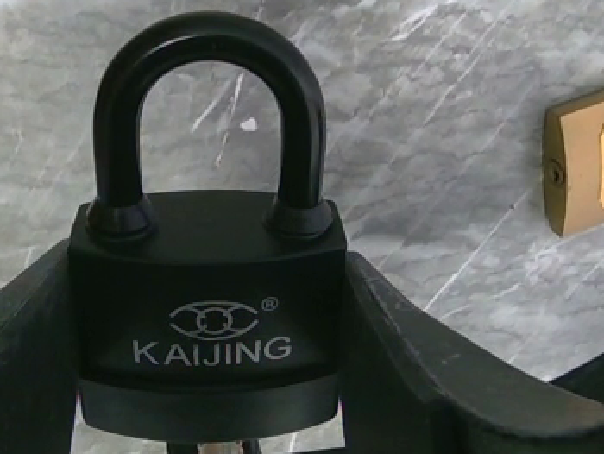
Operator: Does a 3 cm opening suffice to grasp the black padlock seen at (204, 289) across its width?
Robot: no
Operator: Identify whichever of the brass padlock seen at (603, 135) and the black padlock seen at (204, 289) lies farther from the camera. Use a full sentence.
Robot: Of the two, the brass padlock seen at (603, 135) and the black padlock seen at (204, 289), the farther is the brass padlock.
